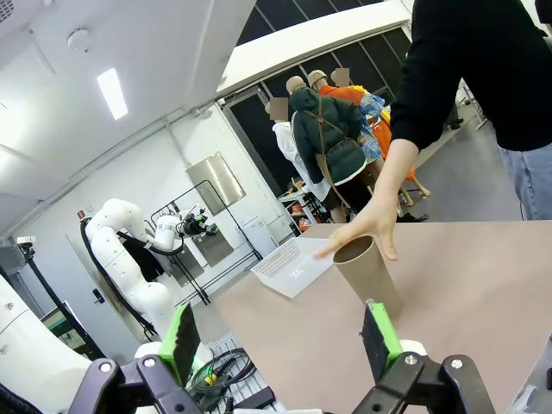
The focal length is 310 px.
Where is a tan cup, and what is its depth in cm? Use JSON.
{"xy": [359, 260], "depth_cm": 52.4}
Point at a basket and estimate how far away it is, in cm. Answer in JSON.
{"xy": [290, 269], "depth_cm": 114.0}
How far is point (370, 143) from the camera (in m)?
2.563
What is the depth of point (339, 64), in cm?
533.2
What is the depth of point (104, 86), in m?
2.191
